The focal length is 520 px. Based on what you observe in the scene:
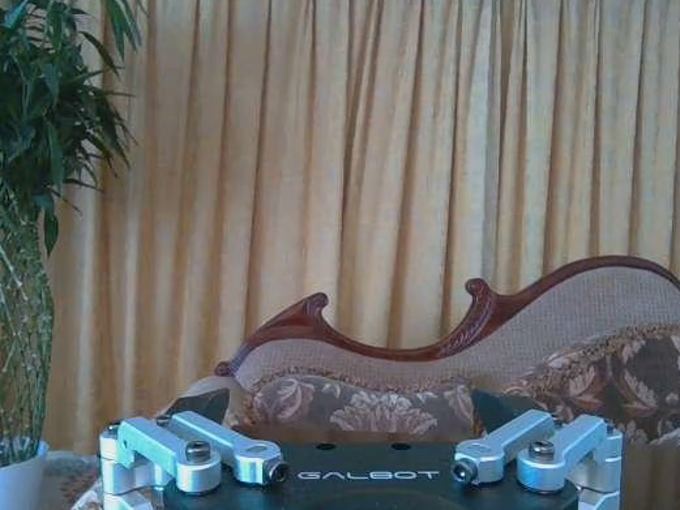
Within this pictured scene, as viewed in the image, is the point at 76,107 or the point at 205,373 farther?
the point at 205,373

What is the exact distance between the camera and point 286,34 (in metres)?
2.34

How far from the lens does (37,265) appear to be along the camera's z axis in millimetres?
1650

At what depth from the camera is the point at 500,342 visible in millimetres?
1797

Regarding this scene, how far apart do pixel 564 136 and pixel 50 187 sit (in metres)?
2.15

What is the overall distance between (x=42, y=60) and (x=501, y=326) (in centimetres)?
168.8

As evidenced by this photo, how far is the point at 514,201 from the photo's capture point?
240.3 centimetres

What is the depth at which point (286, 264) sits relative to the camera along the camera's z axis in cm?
234.3

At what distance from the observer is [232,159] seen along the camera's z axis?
7.603ft

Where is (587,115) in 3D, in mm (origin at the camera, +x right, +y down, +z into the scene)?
(1145, -644, 2429)

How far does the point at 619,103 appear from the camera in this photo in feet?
7.98

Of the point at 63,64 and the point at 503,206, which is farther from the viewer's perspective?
the point at 503,206

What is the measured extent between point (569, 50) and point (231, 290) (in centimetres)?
189.9

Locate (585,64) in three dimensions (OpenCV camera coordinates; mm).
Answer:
(1130, -877, 2431)

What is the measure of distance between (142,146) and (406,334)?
1.46 meters

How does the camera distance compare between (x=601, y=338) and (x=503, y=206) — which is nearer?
(x=601, y=338)

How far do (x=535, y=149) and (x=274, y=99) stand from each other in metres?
1.21

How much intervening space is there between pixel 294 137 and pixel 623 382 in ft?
5.28

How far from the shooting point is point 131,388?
7.328 feet

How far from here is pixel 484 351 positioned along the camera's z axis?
1.79m

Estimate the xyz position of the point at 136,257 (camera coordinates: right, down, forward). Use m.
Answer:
(-0.907, 0.012, 2.264)
